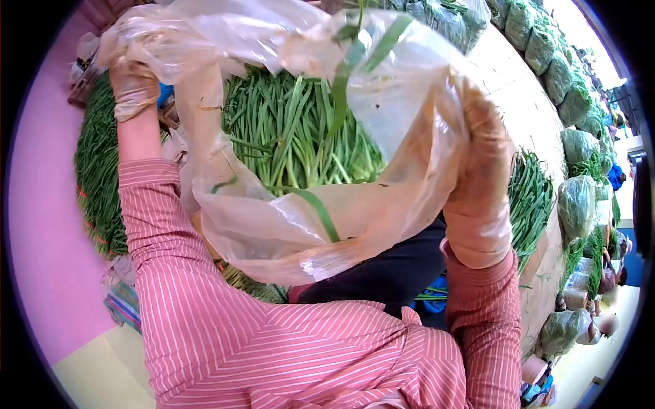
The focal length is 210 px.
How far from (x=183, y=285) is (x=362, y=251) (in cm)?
18.2

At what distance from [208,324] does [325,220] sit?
0.146 metres

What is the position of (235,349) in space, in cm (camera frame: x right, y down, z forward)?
(-8.2, 12.3, 13.7)

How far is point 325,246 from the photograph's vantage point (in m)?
0.182

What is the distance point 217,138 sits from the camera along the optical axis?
0.268m

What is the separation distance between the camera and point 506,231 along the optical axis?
0.124 meters

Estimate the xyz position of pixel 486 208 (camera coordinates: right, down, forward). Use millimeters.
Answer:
(106, 1, 113)

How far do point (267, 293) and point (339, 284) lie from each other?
16.53 inches

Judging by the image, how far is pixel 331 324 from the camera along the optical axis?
20.0 centimetres

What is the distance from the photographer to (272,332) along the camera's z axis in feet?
0.553

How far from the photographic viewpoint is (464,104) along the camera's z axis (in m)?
0.090

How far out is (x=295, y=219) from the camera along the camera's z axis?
0.591ft

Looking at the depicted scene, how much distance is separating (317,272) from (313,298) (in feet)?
0.829

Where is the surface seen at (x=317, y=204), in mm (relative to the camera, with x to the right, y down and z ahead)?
(-11, -3, 178)

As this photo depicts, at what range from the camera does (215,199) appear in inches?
8.04

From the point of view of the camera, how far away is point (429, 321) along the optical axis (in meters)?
0.370
